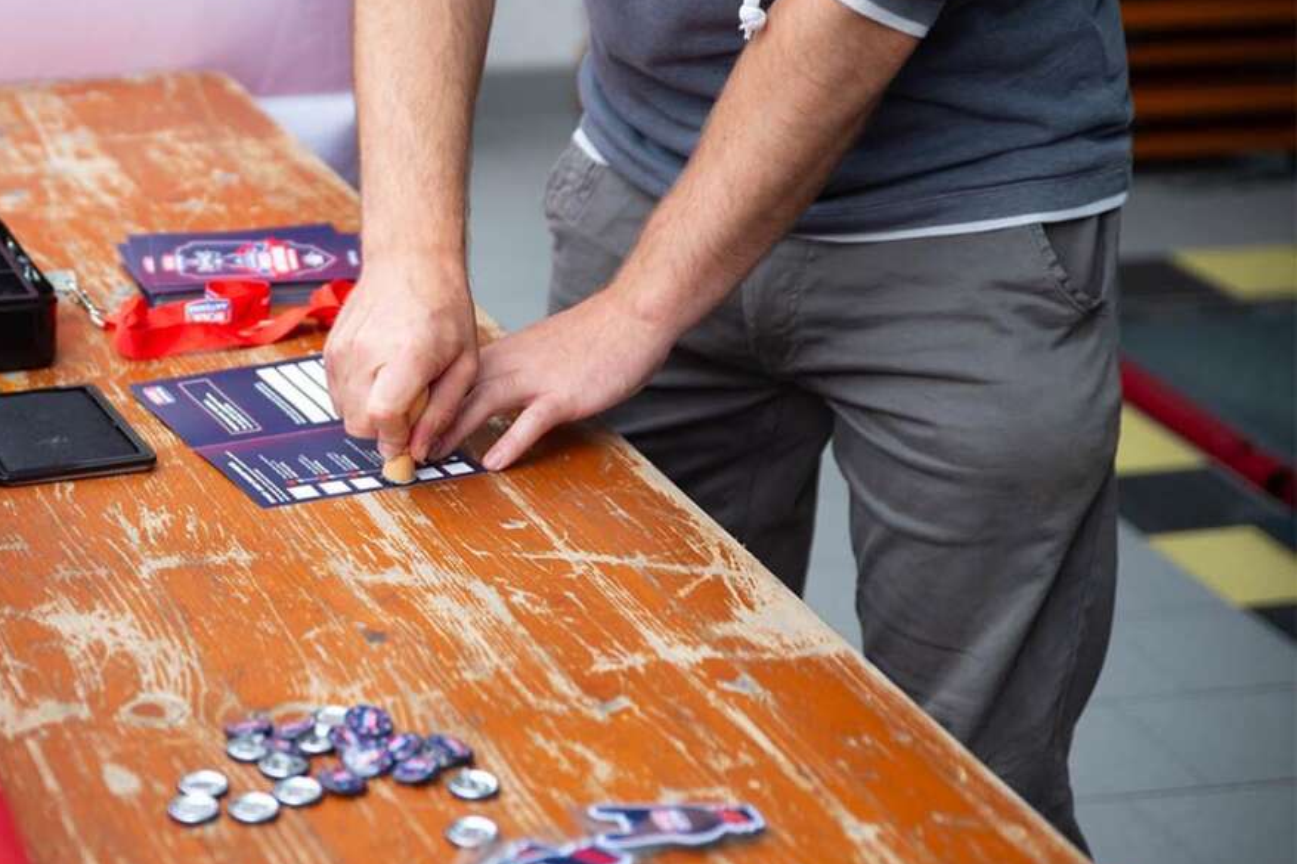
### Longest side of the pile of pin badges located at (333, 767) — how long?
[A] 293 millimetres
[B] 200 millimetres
B

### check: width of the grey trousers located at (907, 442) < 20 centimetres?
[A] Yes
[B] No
B

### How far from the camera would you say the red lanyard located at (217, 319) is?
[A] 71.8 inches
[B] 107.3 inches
B

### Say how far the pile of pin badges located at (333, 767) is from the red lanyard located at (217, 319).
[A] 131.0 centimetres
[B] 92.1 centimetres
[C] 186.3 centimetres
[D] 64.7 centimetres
D

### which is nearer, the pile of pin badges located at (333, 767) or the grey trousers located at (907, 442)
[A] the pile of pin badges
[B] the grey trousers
A

